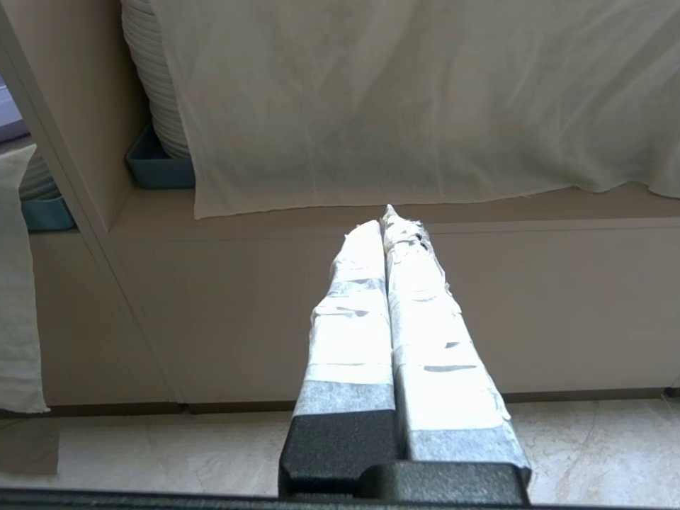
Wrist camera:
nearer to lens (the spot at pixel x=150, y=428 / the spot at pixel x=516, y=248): The spot at pixel x=516, y=248
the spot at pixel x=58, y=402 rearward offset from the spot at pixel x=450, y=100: 241 millimeters
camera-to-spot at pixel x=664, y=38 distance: 462 millimeters
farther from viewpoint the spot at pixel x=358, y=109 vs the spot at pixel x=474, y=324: The spot at pixel x=474, y=324
